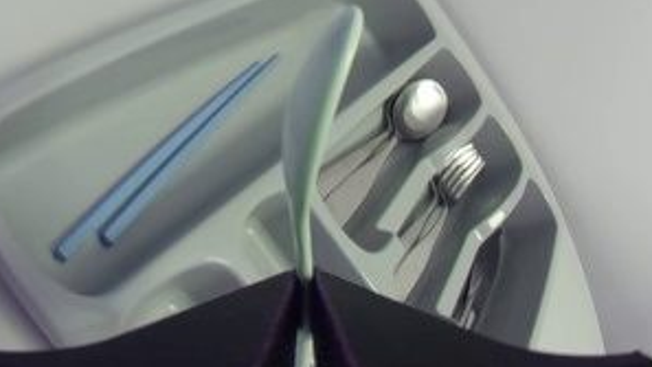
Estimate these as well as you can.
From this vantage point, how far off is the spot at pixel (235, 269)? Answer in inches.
It's 7.3 in away.
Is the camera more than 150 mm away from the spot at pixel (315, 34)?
Yes
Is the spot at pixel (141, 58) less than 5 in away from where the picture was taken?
No
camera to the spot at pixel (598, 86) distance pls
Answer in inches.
Roughly 21.8 in.
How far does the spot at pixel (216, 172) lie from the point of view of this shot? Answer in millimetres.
245 mm or so.
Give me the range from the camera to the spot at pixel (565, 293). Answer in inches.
20.1 in.
